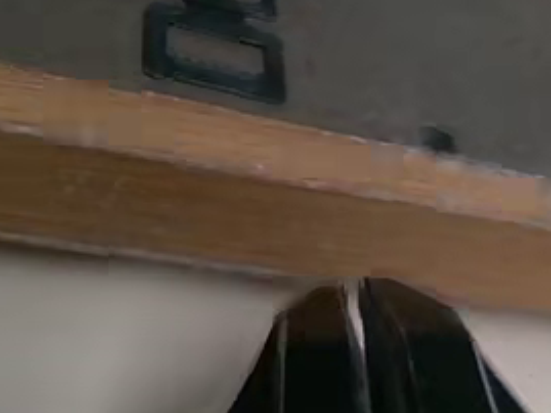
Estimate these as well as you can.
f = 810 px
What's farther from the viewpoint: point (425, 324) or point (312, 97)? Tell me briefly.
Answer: point (312, 97)
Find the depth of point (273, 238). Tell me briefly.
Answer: Its depth is about 106 millimetres.
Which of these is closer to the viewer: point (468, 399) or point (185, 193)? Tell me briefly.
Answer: Point (468, 399).
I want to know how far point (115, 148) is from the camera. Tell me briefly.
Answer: Approximately 90 millimetres.
